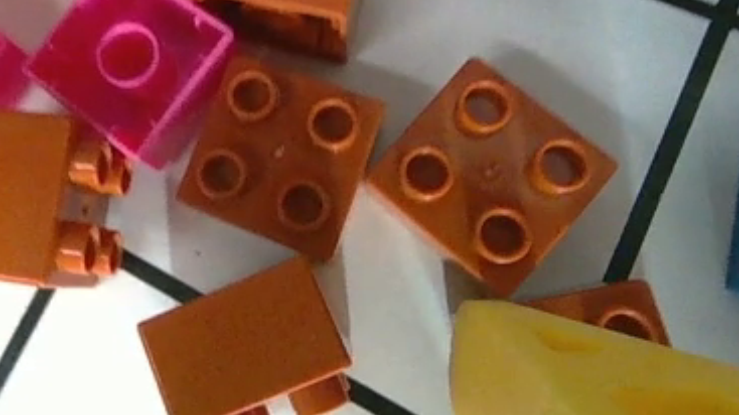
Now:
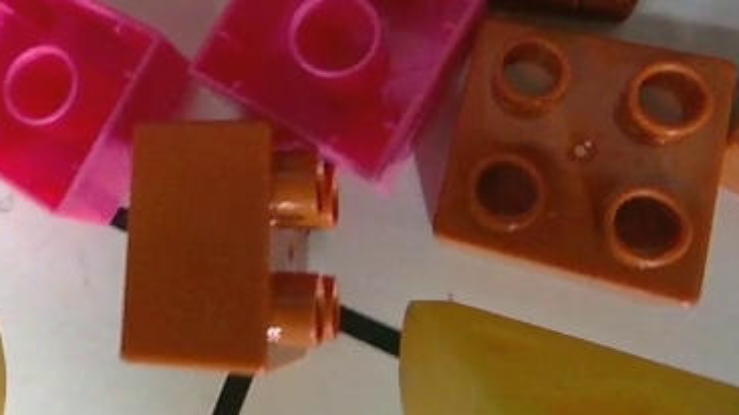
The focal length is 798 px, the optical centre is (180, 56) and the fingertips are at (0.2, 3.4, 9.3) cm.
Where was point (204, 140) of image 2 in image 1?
[24, 124]
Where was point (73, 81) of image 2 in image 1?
out of view
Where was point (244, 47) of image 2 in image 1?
[65, 56]
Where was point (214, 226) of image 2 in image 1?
[22, 184]
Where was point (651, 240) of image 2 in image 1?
[303, 213]
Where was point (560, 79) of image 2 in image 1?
[268, 103]
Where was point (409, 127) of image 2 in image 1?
[166, 126]
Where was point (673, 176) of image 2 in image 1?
[329, 174]
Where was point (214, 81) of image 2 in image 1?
[39, 79]
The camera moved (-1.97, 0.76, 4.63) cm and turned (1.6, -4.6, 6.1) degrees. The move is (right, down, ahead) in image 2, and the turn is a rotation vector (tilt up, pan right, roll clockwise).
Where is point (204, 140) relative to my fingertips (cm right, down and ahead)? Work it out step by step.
Same point in image 1: (24, 124)
Lens distortion: small
With the camera's turn undone = (24, 124) rotated by (-1.6, 4.6, -6.1) degrees = (98, 158)
Parallax in x = 98 − 204 = -106 px
Pixels from centre = 98 − 180 = -82 px
Depth = (focal length × move right − pixels from centre × move ahead) ÷ parallax = (798 × (-1.97) − (-82) × 4.63) ÷ (-106) = (-1572.06 − (-379.66)) ÷ (-106) = -1192.4 ÷ (-106) = 11.2 cm
Right of the camera = (x − centre x) × depth ÷ focal length = (204 − 180) × 11.2 ÷ 798 = 0.3 cm
Down from the camera = (y − centre y) × depth ÷ focal length = (140 − 56) × 11.2 ÷ 798 = 1.2 cm
Offset = (right, down, depth) − fingertips = (0.3, 1.2, 11.2) − (0.2, 3.4, 9.3) = (0.1, -2.2, 1.9) cm
Between the fingers? no
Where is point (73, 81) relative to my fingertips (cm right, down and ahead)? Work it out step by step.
Same point in image 1: out of view, so can't triangulate
Depth by eye ≈ 12.5 cm
Right of the camera = (x − centre x) × depth ÷ focal length = (73 − 180) × 12.5 ÷ 798 = -1.7 cm
Down from the camera = (y − centre y) × depth ÷ focal length = (81 − 56) × 12.5 ÷ 798 = 0.4 cm
Offset = (right, down, depth) − fingertips = (-1.7, 0.4, 12.5) − (0.2, 3.4, 9.3) = (-1.9, -3.0, 3.2) cm
Between the fingers? no
